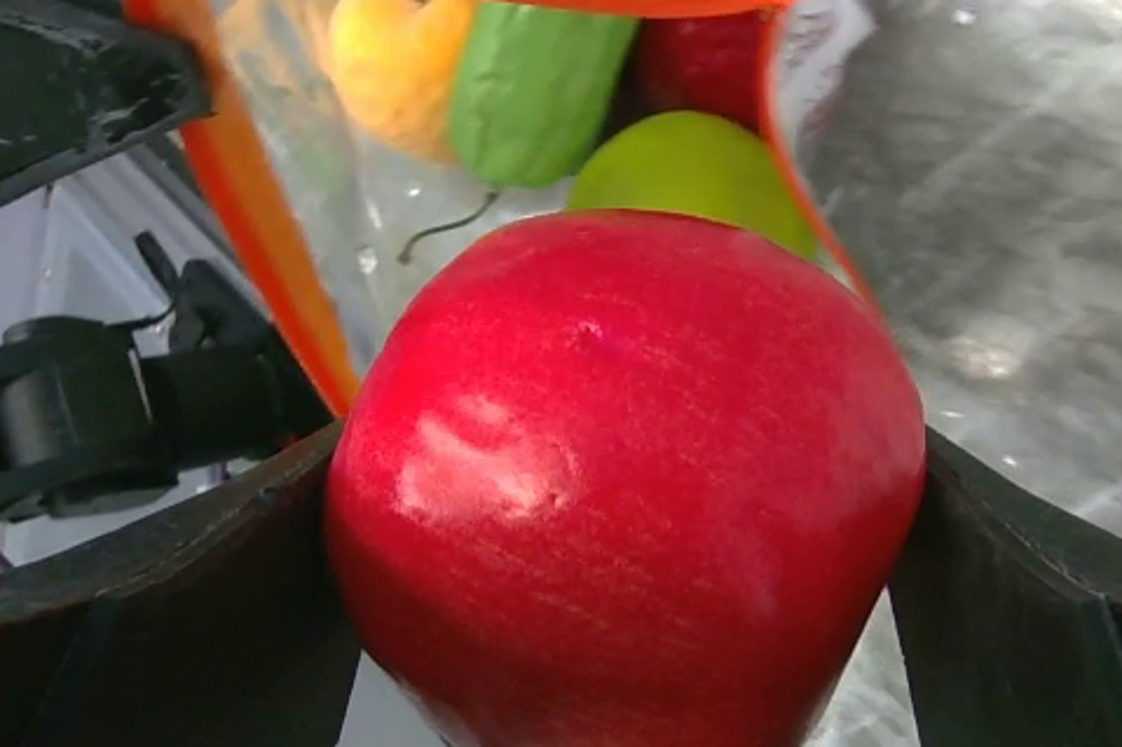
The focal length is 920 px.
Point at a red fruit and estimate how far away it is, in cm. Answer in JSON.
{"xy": [628, 467], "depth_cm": 9.1}
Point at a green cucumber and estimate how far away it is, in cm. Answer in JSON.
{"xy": [539, 69], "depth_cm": 24.2}
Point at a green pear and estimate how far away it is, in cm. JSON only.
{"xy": [685, 162], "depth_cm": 23.4}
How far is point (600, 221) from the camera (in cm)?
11.1
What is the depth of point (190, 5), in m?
0.146
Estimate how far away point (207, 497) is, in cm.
10.3
